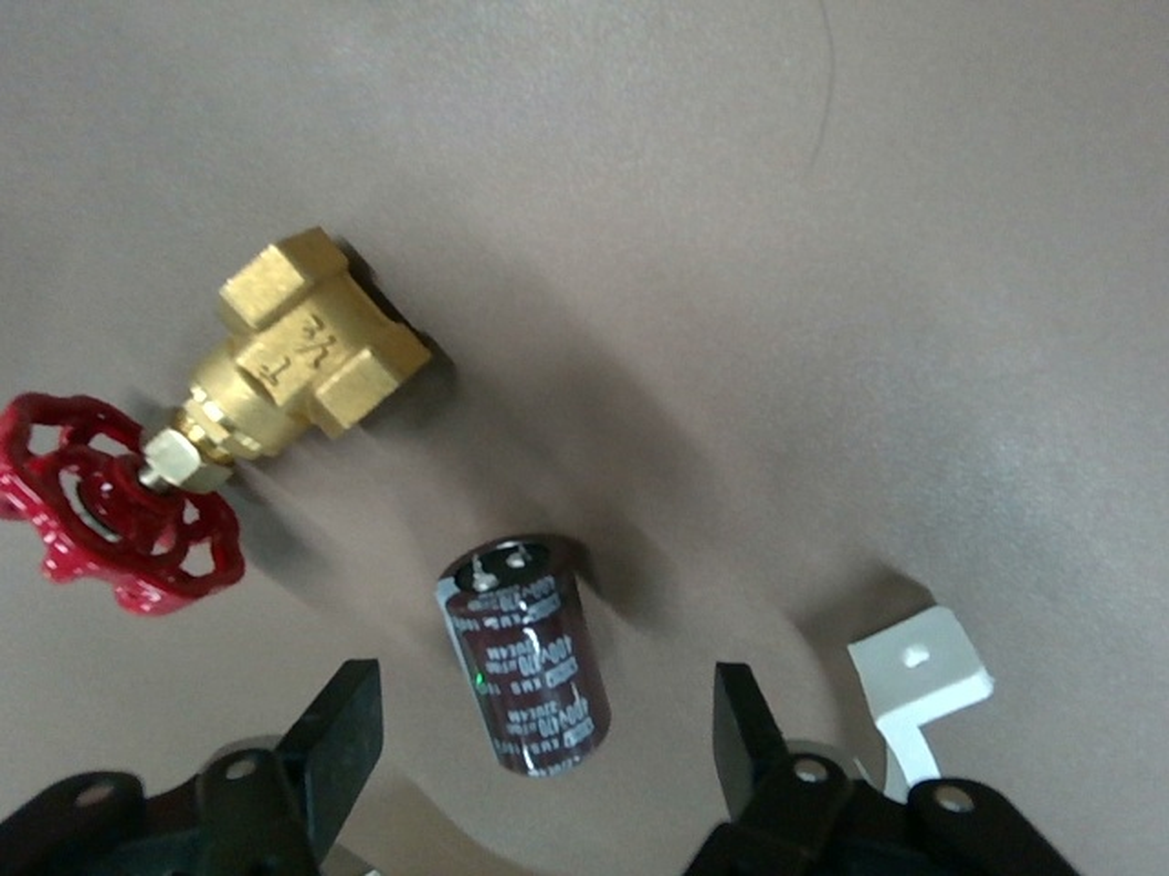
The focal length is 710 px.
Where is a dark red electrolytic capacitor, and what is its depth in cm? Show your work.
Pixel: (526, 659)
Edges: (496, 541), (552, 774)
Apparent size = √((552 − 496)² + (774 − 541)²) = 240 px
Physical size ≈ 5.3 cm
Distance = focal length × physical size / apparent size = 710 × 5.3 / 240 = 15.7 cm
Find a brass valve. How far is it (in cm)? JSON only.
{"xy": [313, 356], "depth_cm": 13.1}
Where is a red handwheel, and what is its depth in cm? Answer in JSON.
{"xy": [110, 521], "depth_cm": 13.1}
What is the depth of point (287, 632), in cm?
18.1
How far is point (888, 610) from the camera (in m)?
0.170
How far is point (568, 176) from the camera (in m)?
0.139
